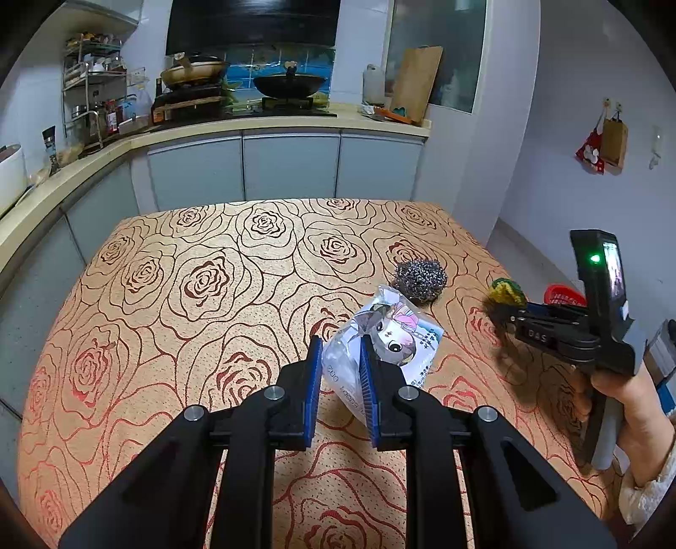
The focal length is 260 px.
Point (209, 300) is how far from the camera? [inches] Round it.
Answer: around 10 inches
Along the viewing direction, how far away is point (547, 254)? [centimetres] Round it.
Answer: around 164 centimetres
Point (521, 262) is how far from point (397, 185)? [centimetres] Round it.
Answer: around 136 centimetres
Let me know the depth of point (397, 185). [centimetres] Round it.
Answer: around 108 centimetres
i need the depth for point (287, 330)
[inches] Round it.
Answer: around 9 inches
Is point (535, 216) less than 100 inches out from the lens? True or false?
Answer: true
